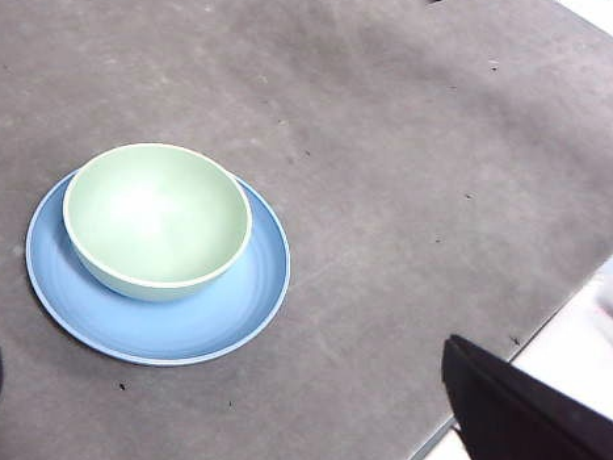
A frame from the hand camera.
Should you shift left or right to be lined up with the blue plate at (196, 329)? left
Is the pale green bowl at (158, 224) leftwards compared to the claw? Write 1 for yes and 0 for no. 1
Looking down the gripper's axis, how far ahead of the tips is the blue plate at (196, 329) (centimetres)? Leave out the unit. 27.3
